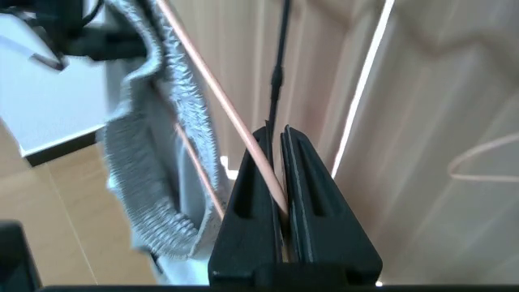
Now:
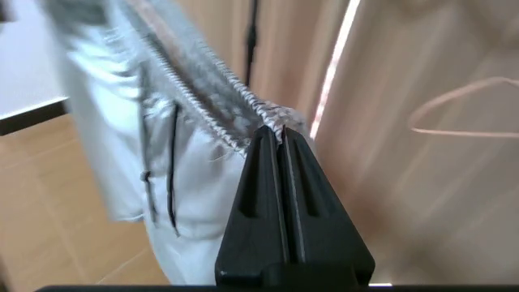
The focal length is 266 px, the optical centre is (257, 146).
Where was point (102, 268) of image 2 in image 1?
out of view
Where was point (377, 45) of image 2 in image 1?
[400, 84]
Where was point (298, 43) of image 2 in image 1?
[321, 81]
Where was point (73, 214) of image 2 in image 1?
[98, 244]
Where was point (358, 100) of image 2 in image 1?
[382, 135]
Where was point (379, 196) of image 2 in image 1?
[407, 230]
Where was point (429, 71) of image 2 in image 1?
[454, 109]
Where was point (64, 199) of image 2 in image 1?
[90, 229]
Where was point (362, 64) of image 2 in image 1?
[386, 101]
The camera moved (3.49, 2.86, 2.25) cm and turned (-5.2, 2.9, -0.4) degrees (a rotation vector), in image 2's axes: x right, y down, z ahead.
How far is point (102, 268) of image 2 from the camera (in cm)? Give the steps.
In image 1: out of view, so can't triangulate
Depth ≈ 102.4 cm
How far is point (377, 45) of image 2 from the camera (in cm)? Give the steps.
In image 1: (400, 84)
Lens distortion: small
Without the rotation = (400, 84) rotated by (5.2, -2.9, 0.4) degrees = (387, 61)
Shift in y = 61 - 45 = 16 px
Pixels from centre = 61 - 146 = -85 px
Depth = (focal length * move down - pixels from centre * move ahead) / shift = (266 * 2.86 - (-85) * 2.25) / 16 = (760.76 - (-191.25)) / 16 = 952.01 / 16 = 59.5 cm
